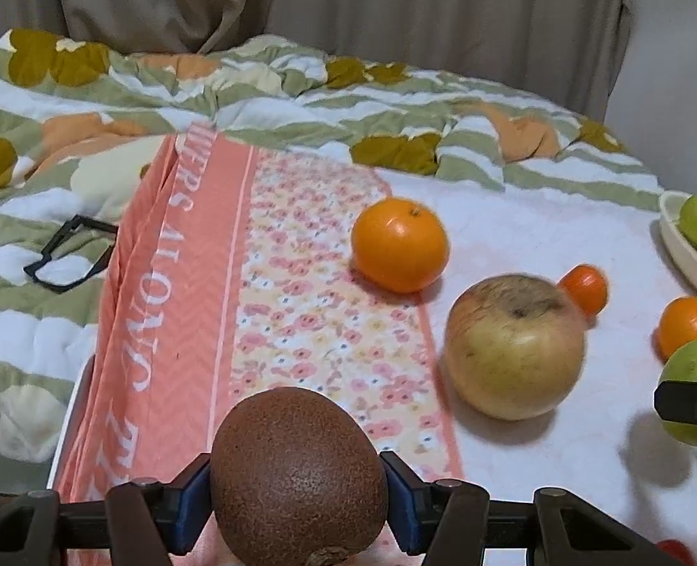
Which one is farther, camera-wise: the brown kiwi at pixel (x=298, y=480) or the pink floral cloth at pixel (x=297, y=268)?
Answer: The pink floral cloth.
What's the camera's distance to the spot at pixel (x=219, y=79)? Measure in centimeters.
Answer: About 93.4 cm.
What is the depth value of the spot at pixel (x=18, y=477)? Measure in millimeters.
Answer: About 438 mm.
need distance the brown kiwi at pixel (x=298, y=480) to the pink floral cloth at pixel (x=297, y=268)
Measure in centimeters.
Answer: About 19.2 cm.
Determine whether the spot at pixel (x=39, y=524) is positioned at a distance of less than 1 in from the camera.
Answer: No.
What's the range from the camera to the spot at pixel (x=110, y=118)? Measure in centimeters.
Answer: About 76.6 cm.
